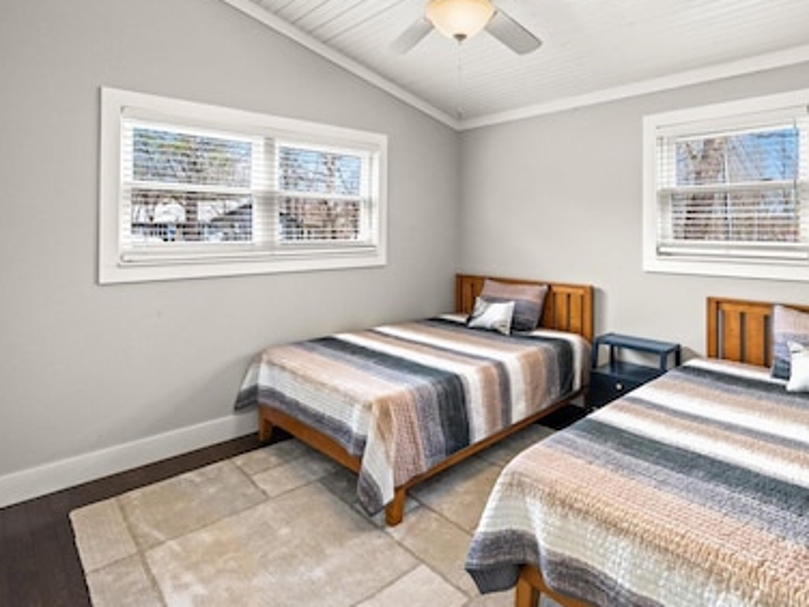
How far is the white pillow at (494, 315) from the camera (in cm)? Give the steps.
Edges: (468, 320), (512, 326)
Real size ≈ 34.6 cm
Apparent size = √((512 − 468)² + (326 − 320)²) = 44 px
Focal length ≈ 520 px
Depth = focal length × real size / apparent size = 520 × 34.6 / 44 = 408.9 cm
